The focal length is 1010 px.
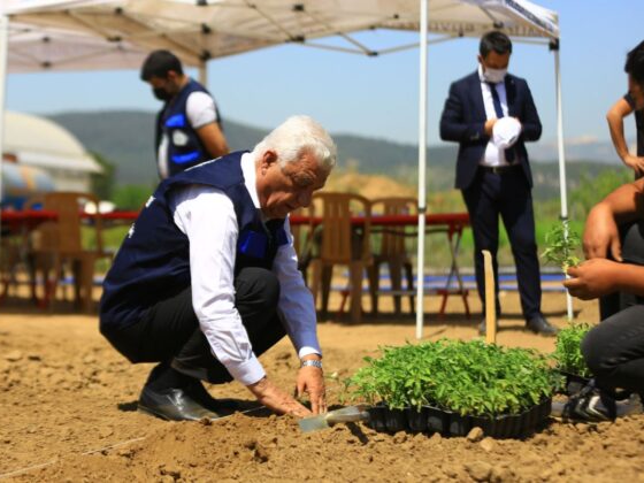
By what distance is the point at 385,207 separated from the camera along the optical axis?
32.6 ft

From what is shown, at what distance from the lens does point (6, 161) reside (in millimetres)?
25874

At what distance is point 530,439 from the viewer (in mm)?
3365

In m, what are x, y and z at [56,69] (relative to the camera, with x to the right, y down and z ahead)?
(-3.18, -2.06, 12.18)

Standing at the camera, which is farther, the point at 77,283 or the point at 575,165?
the point at 575,165

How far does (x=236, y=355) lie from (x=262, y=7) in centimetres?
614

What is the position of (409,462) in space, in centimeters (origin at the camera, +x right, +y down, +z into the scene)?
(28, 69, 316)

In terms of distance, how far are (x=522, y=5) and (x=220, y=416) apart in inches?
180

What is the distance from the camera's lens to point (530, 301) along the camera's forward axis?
719 centimetres

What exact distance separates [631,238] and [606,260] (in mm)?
431

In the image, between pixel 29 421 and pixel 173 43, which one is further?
pixel 173 43

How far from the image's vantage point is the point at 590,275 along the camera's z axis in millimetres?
3311

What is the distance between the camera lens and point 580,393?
12.1 ft

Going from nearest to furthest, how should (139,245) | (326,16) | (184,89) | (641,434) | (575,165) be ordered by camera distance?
(641,434) → (139,245) → (184,89) → (326,16) → (575,165)

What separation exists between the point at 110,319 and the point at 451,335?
151 inches

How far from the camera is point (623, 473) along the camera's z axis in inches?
110

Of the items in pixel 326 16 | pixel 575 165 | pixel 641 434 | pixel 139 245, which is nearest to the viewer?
pixel 641 434

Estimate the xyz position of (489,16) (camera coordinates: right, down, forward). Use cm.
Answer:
(137, -184, 822)

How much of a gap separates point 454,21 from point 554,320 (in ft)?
8.67

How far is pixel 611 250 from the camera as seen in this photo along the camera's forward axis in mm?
3587

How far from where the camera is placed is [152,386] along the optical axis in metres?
4.32

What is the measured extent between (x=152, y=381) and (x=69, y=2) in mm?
5434

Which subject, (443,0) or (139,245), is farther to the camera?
(443,0)
